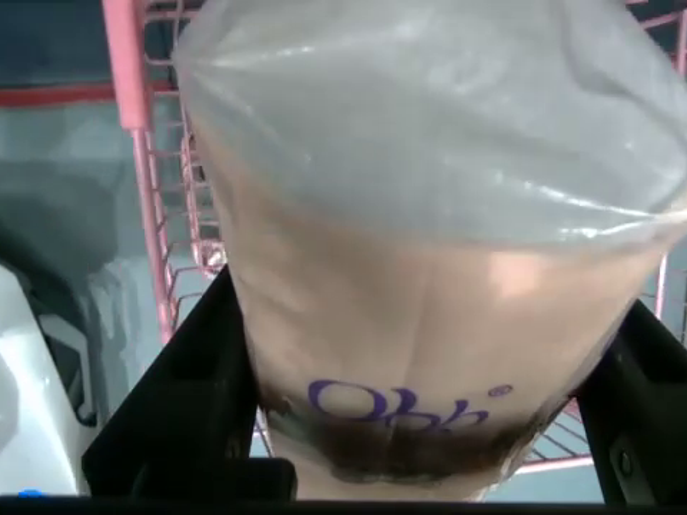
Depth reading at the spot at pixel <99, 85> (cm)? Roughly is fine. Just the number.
80
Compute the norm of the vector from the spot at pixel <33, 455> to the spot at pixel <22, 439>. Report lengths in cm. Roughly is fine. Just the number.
3
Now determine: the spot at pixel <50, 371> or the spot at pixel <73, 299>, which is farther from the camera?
spot at pixel <73, 299>
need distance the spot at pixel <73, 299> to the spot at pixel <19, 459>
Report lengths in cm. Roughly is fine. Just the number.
28
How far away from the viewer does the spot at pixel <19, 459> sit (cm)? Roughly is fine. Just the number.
70
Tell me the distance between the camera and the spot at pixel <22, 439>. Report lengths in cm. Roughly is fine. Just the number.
70
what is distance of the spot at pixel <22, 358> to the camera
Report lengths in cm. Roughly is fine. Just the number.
68
